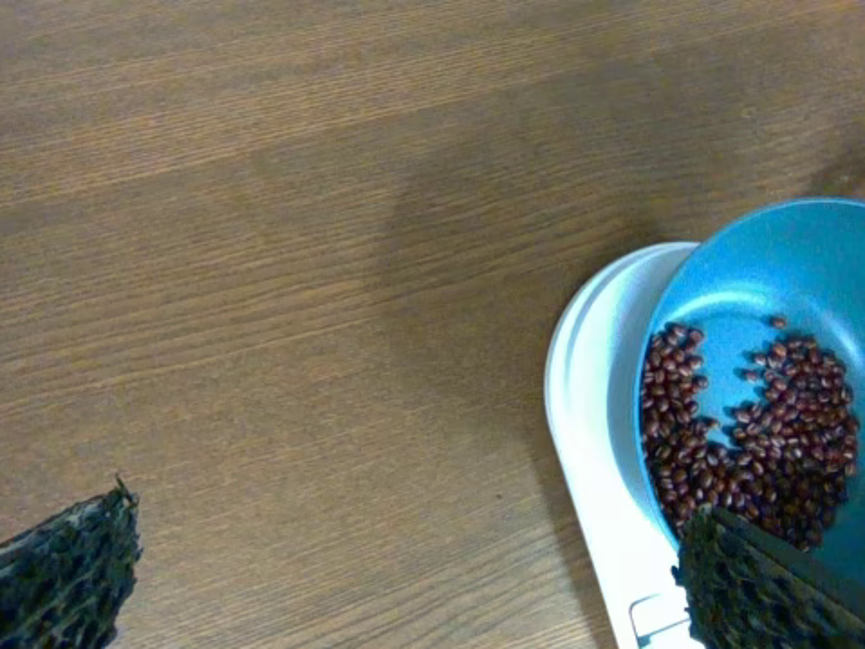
how much to nudge the hand left or right for the scale at (602, 331)
Measure in mm. -> right by 88mm
For the bowl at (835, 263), what's the left/right correction for the gripper in mm? -> right by 185mm
How far must the end effector move forward until its tips are level with the bowl in mm? -> 174mm
distance from camera to the scale at (602, 331) in mm? -> 281mm
